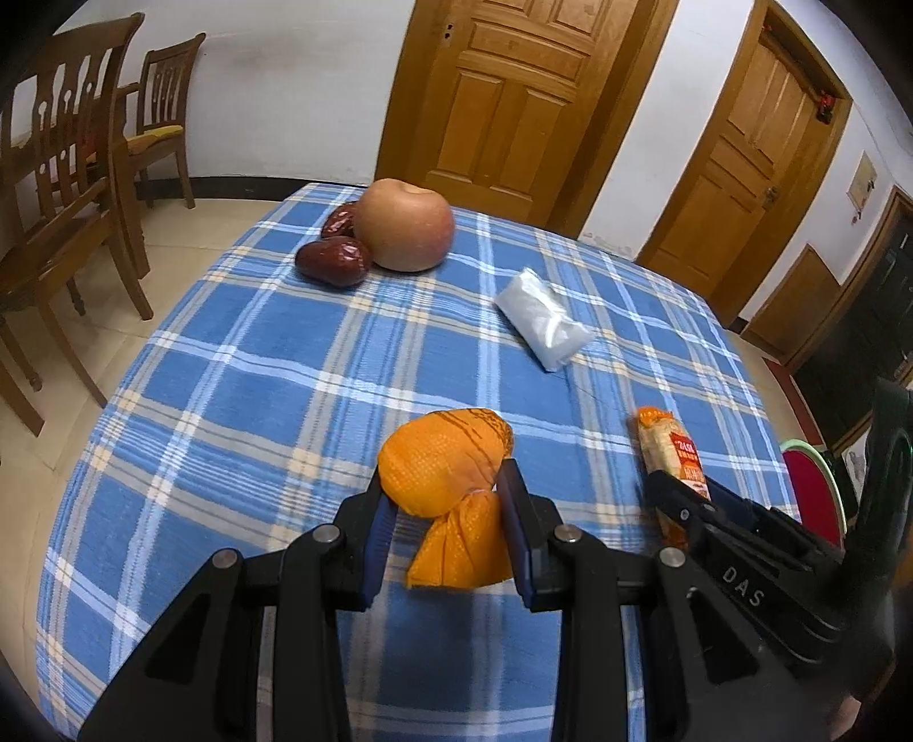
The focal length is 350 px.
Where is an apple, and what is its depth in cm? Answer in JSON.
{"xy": [405, 225], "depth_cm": 21.1}
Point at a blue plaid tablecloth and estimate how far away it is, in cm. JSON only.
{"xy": [257, 399], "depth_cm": 15.5}
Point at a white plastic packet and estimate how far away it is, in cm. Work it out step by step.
Pixel: (538, 319)
Opposite edges: (522, 339), (559, 302)
Apparent size = sqrt((559 - 522)^2 + (339 - 302)^2) = 52 px
Actual size ≈ 3.4 cm
Depth = focal length * actual size / apparent size = 350 * 3.4 / 52 = 22.9 cm
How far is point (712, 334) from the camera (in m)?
0.334
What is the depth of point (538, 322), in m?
0.213
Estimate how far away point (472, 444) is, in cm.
10.9
